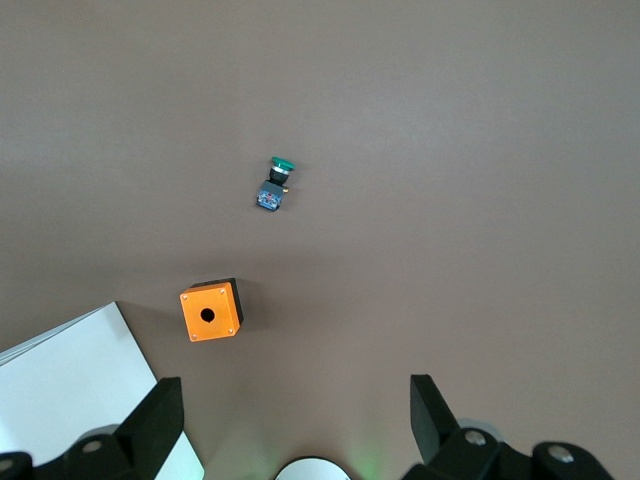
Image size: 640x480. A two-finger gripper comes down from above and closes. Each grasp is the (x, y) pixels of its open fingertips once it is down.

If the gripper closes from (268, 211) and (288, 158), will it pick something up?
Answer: Yes

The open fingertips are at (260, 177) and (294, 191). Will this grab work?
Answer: Yes

